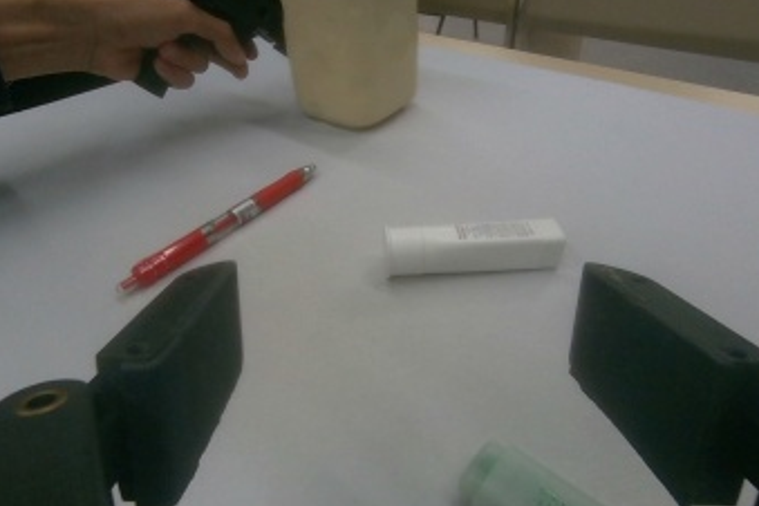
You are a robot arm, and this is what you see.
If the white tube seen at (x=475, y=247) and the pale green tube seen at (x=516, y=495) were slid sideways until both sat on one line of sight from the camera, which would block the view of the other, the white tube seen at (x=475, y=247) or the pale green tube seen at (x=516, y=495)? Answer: the pale green tube
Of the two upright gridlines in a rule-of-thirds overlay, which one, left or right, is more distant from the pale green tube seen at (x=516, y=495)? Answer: left
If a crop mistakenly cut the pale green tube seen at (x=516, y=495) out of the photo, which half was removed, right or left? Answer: right
